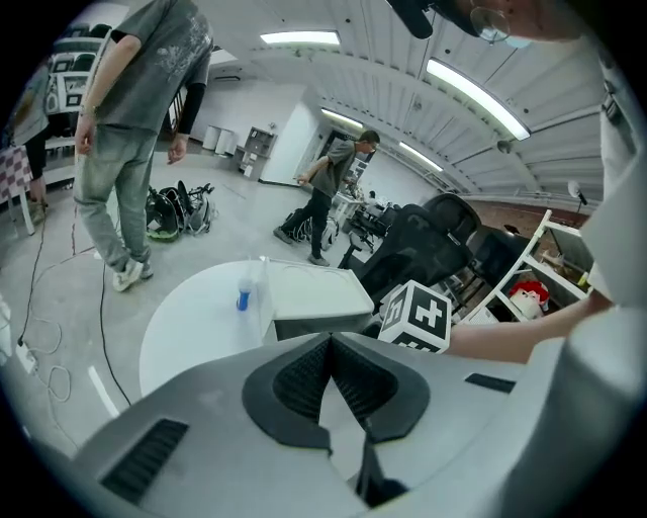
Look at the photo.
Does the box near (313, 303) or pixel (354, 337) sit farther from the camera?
The box near (313, 303) sits farther back.
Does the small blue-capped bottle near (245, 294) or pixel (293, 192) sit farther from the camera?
Pixel (293, 192) sits farther back.
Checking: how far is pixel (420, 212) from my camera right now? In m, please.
I'd estimate 0.579 m.
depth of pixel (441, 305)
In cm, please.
Around 15.5 cm.
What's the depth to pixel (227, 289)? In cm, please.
Roughly 28.4 cm.
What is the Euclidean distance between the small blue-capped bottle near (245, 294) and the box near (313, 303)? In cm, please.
It comes to 12.5 cm.
